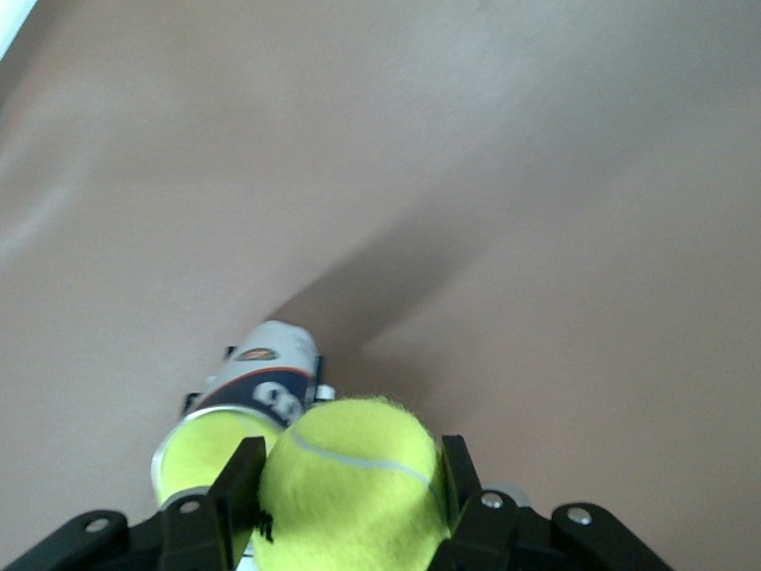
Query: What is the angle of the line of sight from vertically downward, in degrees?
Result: about 12 degrees
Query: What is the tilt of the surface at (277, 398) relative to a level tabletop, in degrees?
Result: about 89 degrees
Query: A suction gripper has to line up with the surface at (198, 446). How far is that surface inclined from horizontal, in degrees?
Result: about 38 degrees
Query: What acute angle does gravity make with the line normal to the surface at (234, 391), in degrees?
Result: about 90 degrees
